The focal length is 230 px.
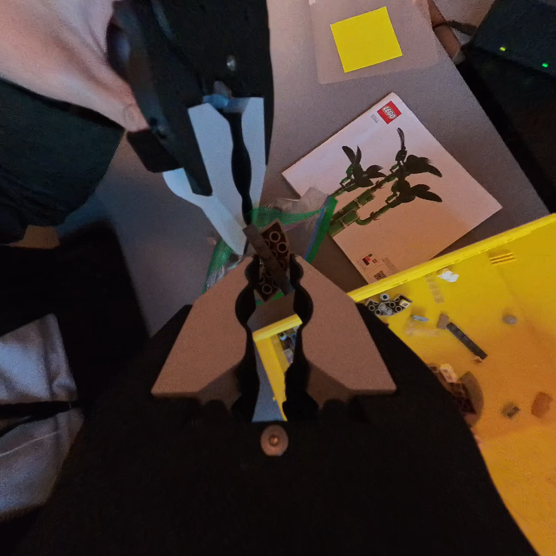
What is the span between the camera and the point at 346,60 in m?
0.314

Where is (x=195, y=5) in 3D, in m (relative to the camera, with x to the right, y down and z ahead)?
(-0.032, -0.108, 0.092)

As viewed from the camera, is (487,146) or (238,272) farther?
(487,146)

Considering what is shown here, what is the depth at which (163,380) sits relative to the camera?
66mm

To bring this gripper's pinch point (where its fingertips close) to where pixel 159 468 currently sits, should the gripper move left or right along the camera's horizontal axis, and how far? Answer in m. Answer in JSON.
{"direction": "left", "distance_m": 0.022}

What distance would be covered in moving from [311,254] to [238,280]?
0.309ft

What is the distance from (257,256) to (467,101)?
0.358 meters

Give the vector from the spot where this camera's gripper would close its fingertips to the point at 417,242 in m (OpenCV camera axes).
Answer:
(0.167, -0.029, 0.125)

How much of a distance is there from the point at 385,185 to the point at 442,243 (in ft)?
0.316

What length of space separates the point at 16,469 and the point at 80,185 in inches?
11.08

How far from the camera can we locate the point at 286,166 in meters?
0.307

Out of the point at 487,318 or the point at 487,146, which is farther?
the point at 487,146

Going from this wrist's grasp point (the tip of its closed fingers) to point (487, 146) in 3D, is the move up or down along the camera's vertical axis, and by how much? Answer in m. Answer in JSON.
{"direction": "up", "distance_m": 0.147}

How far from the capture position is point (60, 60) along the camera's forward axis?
10.6 cm

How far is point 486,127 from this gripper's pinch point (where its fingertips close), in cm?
33.5

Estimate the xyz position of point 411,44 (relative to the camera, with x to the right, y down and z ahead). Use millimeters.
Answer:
(175, -308, 307)

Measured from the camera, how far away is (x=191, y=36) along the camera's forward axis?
0.094 m

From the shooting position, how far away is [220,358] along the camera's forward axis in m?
0.073

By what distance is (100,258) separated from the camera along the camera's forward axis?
29.9cm

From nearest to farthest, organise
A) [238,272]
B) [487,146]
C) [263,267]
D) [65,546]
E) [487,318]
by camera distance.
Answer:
[65,546] → [238,272] → [263,267] → [487,318] → [487,146]

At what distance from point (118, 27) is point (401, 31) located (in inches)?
14.86

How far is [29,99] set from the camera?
0.488ft

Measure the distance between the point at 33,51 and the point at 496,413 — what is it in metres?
0.441

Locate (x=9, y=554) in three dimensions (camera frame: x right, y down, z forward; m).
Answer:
(-0.226, 0.233, 0.197)

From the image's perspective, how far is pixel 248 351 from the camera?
2.95 inches

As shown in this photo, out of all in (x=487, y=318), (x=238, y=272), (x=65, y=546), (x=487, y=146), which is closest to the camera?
(x=65, y=546)
